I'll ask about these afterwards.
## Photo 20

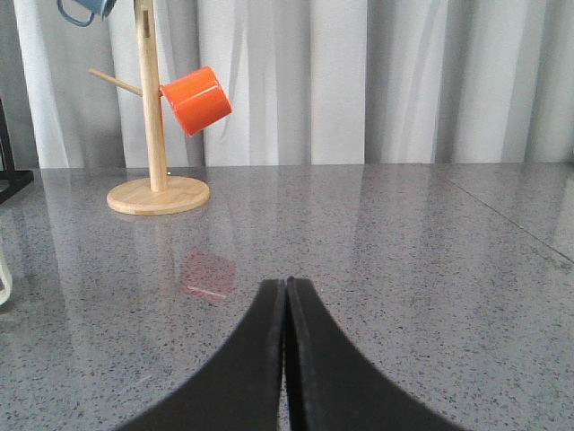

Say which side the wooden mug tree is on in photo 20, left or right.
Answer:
left
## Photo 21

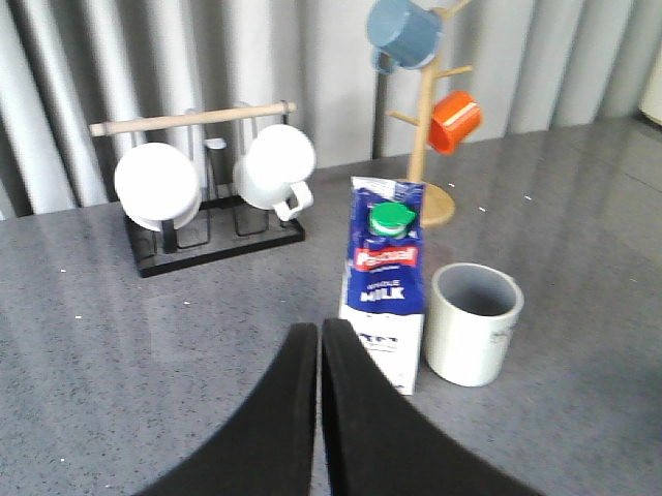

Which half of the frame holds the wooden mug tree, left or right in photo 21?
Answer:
right
